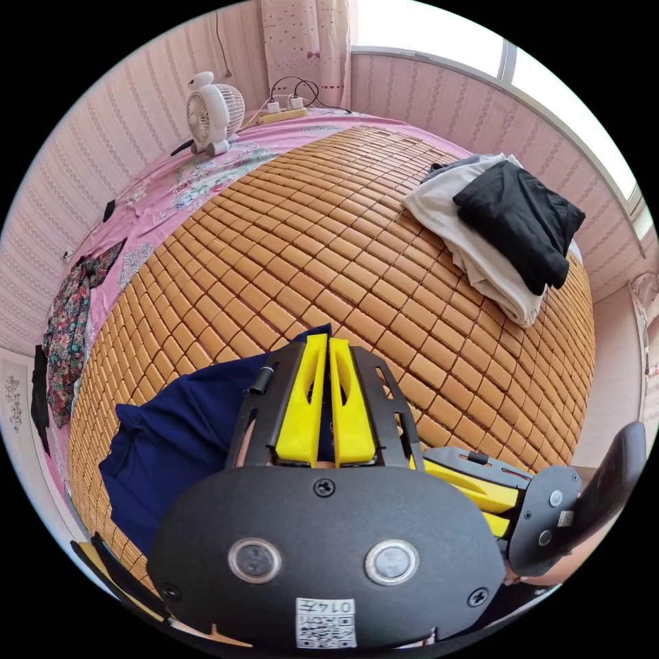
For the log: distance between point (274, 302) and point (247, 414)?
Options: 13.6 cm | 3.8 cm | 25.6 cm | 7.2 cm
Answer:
13.6 cm
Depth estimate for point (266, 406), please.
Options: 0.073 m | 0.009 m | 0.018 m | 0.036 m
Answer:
0.073 m
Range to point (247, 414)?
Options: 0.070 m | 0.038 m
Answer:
0.070 m
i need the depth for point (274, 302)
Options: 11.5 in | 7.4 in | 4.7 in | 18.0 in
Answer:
7.4 in
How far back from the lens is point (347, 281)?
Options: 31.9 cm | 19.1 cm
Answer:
19.1 cm
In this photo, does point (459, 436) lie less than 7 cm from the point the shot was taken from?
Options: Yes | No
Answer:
No
